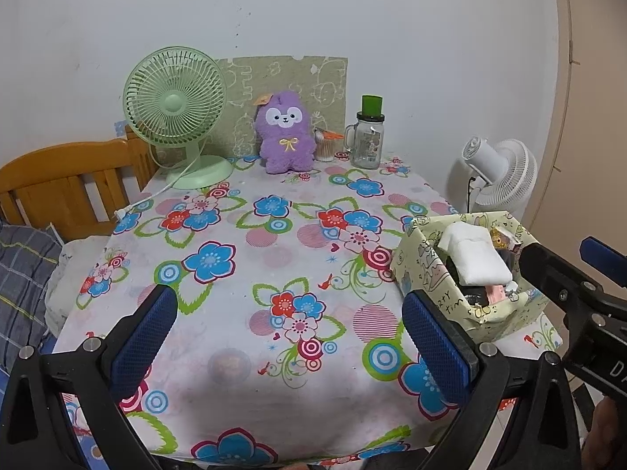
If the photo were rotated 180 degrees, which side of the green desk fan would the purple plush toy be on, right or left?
Left.
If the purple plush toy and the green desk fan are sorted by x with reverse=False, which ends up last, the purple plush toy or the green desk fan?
The purple plush toy.
